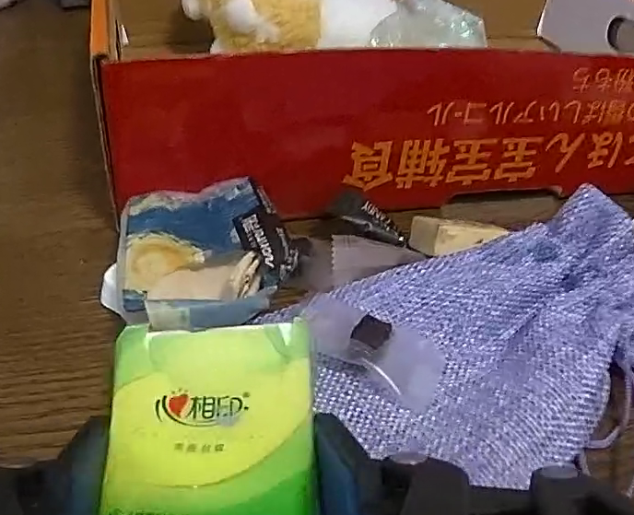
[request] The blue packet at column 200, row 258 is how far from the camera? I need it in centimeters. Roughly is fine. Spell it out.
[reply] twenty-one centimetres
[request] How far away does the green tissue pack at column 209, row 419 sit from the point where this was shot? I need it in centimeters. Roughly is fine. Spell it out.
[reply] fourteen centimetres
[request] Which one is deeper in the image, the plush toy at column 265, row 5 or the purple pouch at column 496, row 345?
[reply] the plush toy
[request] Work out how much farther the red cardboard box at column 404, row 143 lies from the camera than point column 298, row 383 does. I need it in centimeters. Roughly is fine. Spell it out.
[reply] eleven centimetres
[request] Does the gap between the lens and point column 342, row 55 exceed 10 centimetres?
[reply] yes
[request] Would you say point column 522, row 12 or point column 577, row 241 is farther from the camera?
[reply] point column 522, row 12
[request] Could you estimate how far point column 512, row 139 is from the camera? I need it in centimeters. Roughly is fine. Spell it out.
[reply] twenty-seven centimetres
